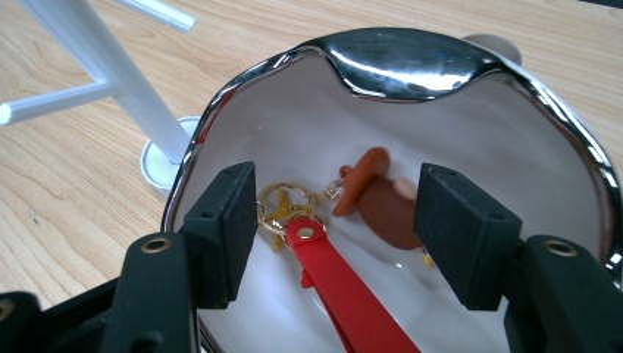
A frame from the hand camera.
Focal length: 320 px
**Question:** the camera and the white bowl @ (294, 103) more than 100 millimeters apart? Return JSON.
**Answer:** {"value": true}

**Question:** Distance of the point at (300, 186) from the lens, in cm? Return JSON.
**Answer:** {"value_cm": 16.2}

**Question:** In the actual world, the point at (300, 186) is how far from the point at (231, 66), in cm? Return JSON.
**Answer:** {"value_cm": 15.3}

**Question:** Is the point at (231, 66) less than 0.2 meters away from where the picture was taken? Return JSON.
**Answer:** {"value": false}

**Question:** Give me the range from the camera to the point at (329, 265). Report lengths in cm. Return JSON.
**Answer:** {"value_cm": 12.7}

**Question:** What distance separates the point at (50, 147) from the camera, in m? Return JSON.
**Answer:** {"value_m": 0.251}

